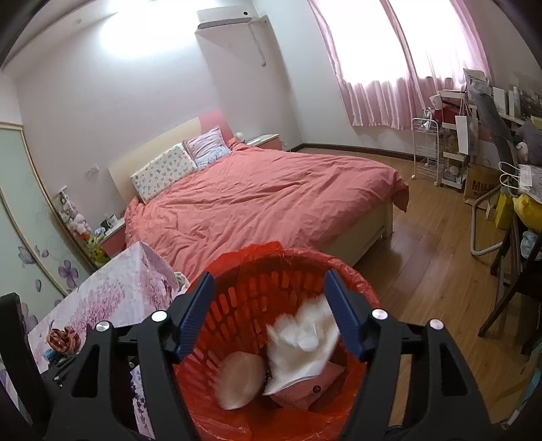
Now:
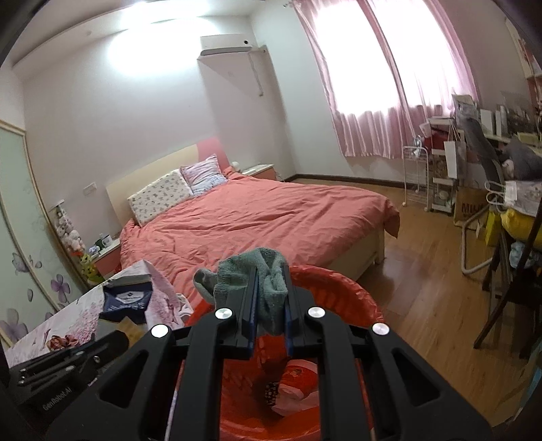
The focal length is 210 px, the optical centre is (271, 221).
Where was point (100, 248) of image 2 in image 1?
[105, 229]
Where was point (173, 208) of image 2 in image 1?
[177, 183]
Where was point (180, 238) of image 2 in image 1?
[183, 214]
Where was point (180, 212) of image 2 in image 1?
[184, 186]
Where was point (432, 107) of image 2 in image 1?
[442, 79]
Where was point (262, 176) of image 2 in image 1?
[266, 147]
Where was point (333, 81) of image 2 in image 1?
[338, 50]
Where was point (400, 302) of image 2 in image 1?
[407, 280]
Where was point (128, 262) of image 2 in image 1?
[132, 241]
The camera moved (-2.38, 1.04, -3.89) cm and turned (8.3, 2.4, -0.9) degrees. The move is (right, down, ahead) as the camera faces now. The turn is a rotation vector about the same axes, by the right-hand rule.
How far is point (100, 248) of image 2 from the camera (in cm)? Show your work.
Same point in image 1: (105, 229)
Lens distortion: too large to triangulate
Depth ≈ 164.0 cm
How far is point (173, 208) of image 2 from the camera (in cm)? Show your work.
Same point in image 1: (177, 183)
Lens distortion: too large to triangulate
Depth ≈ 191.8 cm
